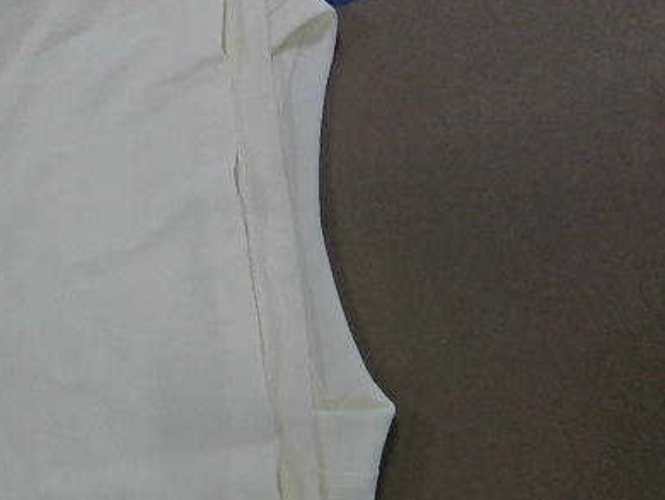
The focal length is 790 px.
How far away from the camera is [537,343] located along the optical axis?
0.892 ft

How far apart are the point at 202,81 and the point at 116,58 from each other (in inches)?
2.01

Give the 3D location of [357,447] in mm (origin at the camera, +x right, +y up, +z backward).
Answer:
(8, -70, -282)

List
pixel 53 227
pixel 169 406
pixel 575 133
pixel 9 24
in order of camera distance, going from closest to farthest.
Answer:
pixel 575 133, pixel 169 406, pixel 53 227, pixel 9 24

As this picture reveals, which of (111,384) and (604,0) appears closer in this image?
(604,0)

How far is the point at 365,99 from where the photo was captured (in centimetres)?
31.9

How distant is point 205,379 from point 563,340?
134 millimetres

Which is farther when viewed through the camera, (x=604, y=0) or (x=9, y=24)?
(x=9, y=24)

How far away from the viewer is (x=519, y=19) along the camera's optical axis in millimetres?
304

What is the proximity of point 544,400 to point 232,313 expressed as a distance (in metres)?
0.12

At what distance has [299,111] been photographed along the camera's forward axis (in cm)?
32.7

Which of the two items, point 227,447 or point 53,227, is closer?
point 227,447

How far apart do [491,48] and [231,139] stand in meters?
0.11

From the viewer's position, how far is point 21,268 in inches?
14.21

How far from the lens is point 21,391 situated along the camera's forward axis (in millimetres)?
343

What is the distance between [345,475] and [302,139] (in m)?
0.13

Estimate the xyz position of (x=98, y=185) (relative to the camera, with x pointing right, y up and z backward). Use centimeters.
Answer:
(-10.9, 3.0, -35.8)

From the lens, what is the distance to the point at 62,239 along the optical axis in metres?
0.36

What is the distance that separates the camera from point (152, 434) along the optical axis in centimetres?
31.4

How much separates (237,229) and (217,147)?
0.04 m

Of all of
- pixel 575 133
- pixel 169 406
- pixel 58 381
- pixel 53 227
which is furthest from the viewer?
pixel 53 227

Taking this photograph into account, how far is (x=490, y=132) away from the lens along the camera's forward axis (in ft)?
0.97

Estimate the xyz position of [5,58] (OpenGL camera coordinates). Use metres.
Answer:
(-0.172, 0.101, -0.401)
